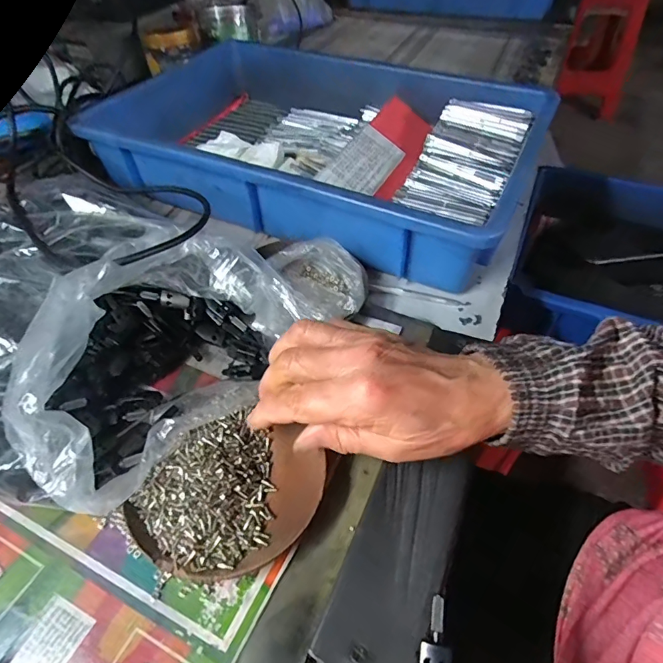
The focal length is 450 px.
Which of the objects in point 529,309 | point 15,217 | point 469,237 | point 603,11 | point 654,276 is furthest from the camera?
point 603,11

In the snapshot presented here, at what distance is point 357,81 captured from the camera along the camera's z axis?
57.5 centimetres

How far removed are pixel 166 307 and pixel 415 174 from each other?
0.941 ft

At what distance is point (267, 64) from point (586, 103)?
88.23 inches

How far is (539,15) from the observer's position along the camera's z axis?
36.73 inches

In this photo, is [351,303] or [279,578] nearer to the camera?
[279,578]

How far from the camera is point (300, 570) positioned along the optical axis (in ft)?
0.799

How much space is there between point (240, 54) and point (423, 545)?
0.633m

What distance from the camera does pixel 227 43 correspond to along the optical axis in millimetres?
595

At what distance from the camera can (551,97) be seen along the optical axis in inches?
19.01

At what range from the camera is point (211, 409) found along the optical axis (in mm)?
292

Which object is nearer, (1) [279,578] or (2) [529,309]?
(1) [279,578]

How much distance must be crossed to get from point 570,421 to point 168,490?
0.225m

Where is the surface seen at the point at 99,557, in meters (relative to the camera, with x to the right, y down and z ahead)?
(-0.129, 0.126, 0.251)

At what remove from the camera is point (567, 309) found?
46.3cm

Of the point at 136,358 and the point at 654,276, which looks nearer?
the point at 136,358

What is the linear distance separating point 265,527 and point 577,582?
0.268 m

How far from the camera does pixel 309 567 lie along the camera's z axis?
246mm

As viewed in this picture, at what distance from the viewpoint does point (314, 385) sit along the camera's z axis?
243 millimetres

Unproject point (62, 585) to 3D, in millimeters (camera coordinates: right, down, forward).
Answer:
(-144, 136, 241)

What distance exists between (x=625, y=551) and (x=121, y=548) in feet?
1.223

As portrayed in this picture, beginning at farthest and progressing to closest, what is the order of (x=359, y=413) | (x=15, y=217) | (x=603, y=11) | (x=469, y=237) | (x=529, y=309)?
(x=603, y=11) → (x=529, y=309) → (x=15, y=217) → (x=469, y=237) → (x=359, y=413)

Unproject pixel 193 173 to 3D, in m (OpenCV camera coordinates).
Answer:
(-0.132, -0.151, 0.430)
